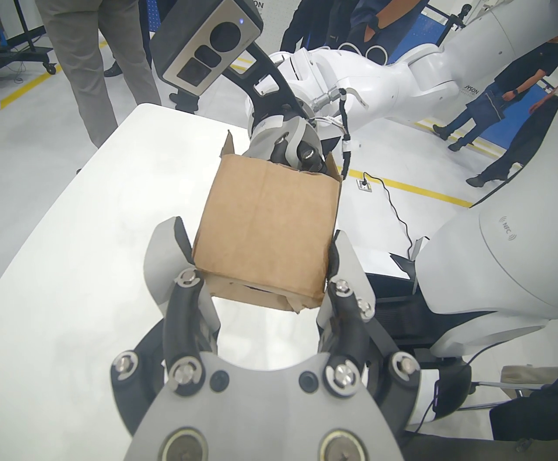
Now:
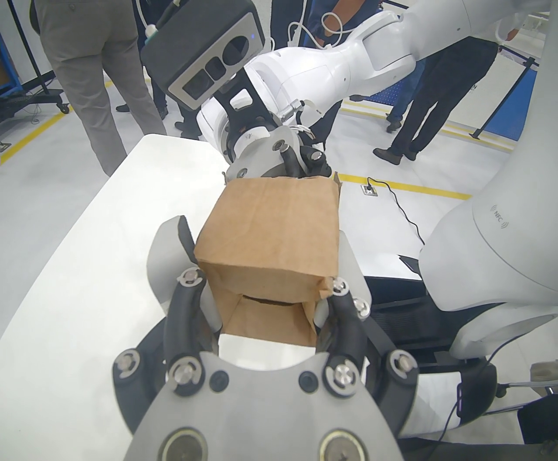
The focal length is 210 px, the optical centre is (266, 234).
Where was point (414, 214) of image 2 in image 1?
[405, 213]
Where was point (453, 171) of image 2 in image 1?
[446, 174]
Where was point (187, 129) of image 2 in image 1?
[182, 102]
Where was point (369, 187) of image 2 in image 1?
[364, 182]
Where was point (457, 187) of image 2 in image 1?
[447, 191]
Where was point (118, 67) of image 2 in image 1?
[115, 28]
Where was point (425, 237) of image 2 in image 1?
[413, 236]
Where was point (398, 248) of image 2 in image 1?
[388, 245]
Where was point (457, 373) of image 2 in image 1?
[436, 371]
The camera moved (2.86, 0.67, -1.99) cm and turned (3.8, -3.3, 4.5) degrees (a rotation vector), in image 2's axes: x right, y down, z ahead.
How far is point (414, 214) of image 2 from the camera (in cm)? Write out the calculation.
In image 1: (405, 213)
Lens distortion: small
Corrected for the turn = (405, 213) rotated by (-3.8, 3.3, -4.5) degrees = (420, 215)
Parallax in x = 420 − 414 = 6 px, too small to triangulate
Estimated depth ≈ 161.7 cm
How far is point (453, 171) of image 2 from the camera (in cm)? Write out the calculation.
In image 1: (446, 174)
Lens distortion: too large to triangulate
Estimated depth ≈ 215.7 cm
